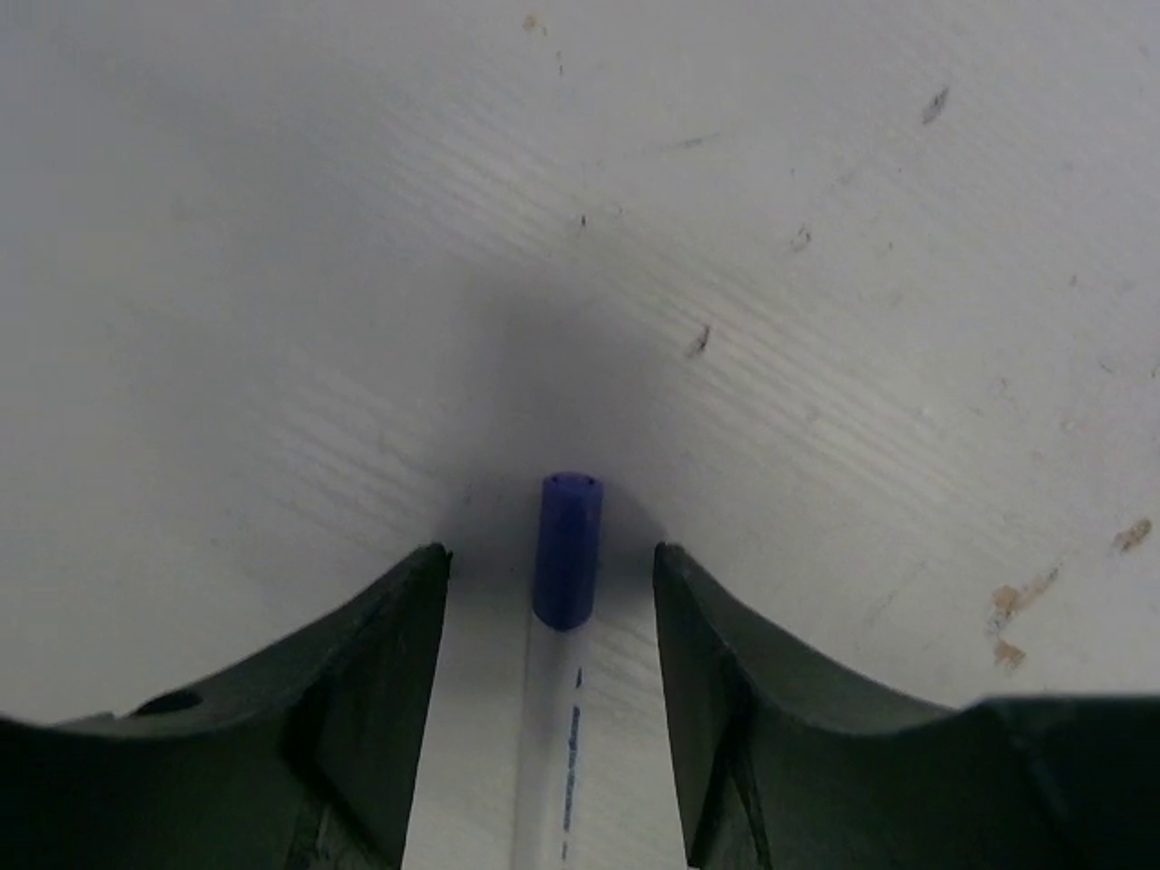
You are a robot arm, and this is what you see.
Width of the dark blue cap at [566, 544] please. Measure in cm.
About 1.3 centimeters, judging by the image.
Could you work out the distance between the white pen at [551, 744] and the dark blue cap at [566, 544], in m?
Roughly 0.051 meters.
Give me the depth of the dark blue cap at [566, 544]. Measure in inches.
Maybe 5.7 inches.
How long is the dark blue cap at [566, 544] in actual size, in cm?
Somewhere around 3.4 centimeters.
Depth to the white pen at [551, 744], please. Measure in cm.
Estimated at 16.2 centimeters.
